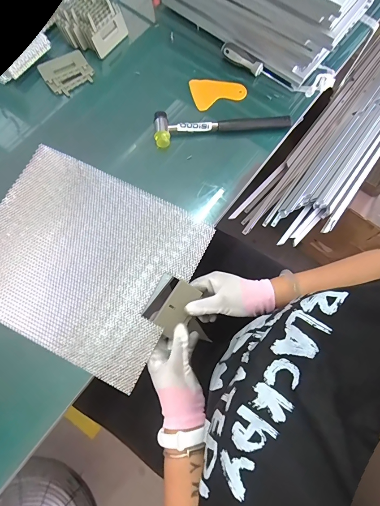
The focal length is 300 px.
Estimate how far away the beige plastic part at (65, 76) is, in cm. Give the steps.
Edges: (46, 85), (86, 60)
Physical size ≈ 8.8 cm
Size in the image = sqrt((86 - 46)^2 + (85 - 60)^2) = 47 px
Depth = focal length * physical size / size in the image = 300 * 8.8 / 47 = 56.2 cm
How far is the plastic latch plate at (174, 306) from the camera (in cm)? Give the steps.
Edges: (195, 288), (162, 334)
Physical size ≈ 8.7 cm
Size in the image = sqrt((195 - 162)^2 + (334 - 288)^2) = 57 px
Depth = focal length * physical size / size in the image = 300 * 8.7 / 57 = 45.8 cm
